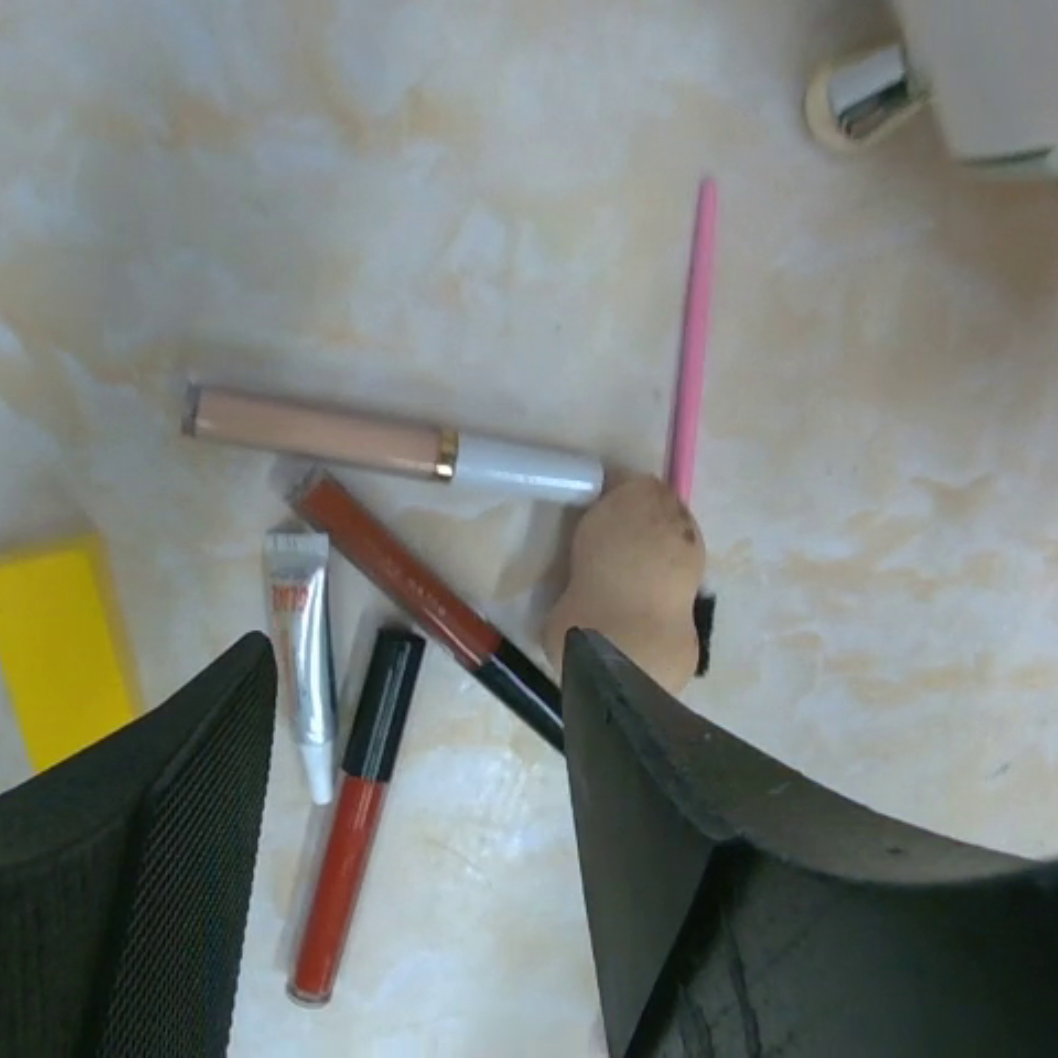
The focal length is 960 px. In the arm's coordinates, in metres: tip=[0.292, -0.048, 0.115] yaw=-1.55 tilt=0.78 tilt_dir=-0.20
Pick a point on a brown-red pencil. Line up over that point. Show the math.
Brown-red pencil: pixel (428, 607)
Going straight down, the gripper lands at: (340, 565)
Offset right in the image ~ 0.022 m
Offset up in the image ~ -0.010 m
Image right, in the arm's axes = (cos(yaw), sin(yaw)) = (cos(-1.55), sin(-1.55)) = (0.021, -1.000)
Image up, in the arm's axes = (-sin(yaw), cos(yaw)) = (1.000, 0.021)
Move = offset right * image right + offset up * image up = 0.022 * (0.021, -1.000) + (-0.010) * (1.000, 0.021) = (-0.010, -0.022) m
New position = tip + move = (0.292, -0.048) + (-0.010, -0.022) = (0.282, -0.070) m
Length of the move = sqrt((-0.010)**2 + (-0.022)**2) = 0.024 m
Lined up already (within 0.02 m)? 0.024 >= 0.02, so no
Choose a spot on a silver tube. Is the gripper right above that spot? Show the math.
Silver tube: pixel (300, 640)
Going straight down, the gripper lands at: (340, 565)
Offset right in the image ~ -0.010 m
Offset up in the image ~ -0.018 m
Image right, in the arm's axes = (cos(yaw), sin(yaw)) = (cos(-1.55), sin(-1.55)) = (0.021, -1.000)
Image up, in the arm's axes = (-sin(yaw), cos(yaw)) = (1.000, 0.021)
Move = offset right * image right + offset up * image up = -0.010 * (0.021, -1.000) + (-0.018) * (1.000, 0.021) = (-0.018, 0.010) m
New position = tip + move = (0.292, -0.048) + (-0.018, 0.010) = (0.274, -0.038) m
Length of the move = sqrt((-0.018)**2 + 0.010**2) = 0.021 m
Lined up (within 0.02 m)? 0.021 >= 0.02, so no
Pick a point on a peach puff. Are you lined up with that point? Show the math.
Peach puff: pixel (633, 574)
Going straight down, the gripper lands at: (340, 565)
Offset right in the image ~ 0.068 m
Offset up in the image ~ 0.000 m
Image right, in the arm's axes = (cos(yaw), sin(yaw)) = (cos(-1.55), sin(-1.55)) = (0.021, -1.000)
Image up, in the arm's axes = (-sin(yaw), cos(yaw)) = (1.000, 0.021)
Move = offset right * image right + offset up * image up = 0.068 * (0.021, -1.000) + 0.000 * (1.000, 0.021) = (0.001, -0.068) m
New position = tip + move = (0.292, -0.048) + (0.001, -0.068) = (0.293, -0.116) m
Length of the move = sqrt(0.001**2 + (-0.068)**2) = 0.068 m
Lined up (within 0.02 m)? 0.068 >= 0.02, so no
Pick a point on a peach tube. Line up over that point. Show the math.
Peach tube: pixel (384, 437)
Going straight down, the gripper lands at: (340, 565)
Offset right in the image ~ 0.011 m
Offset up in the image ~ 0.032 m
Image right, in the arm's axes = (cos(yaw), sin(yaw)) = (cos(-1.55), sin(-1.55)) = (0.021, -1.000)
Image up, in the arm's axes = (-sin(yaw), cos(yaw)) = (1.000, 0.021)
Move = offset right * image right + offset up * image up = 0.011 * (0.021, -1.000) + 0.032 * (1.000, 0.021) = (0.032, -0.010) m
New position = tip + move = (0.292, -0.048) + (0.032, -0.010) = (0.324, -0.058) m
Length of the move = sqrt(0.032**2 + (-0.010)**2) = 0.034 m
Lined up already (within 0.02 m)? 0.034 >= 0.02, so no
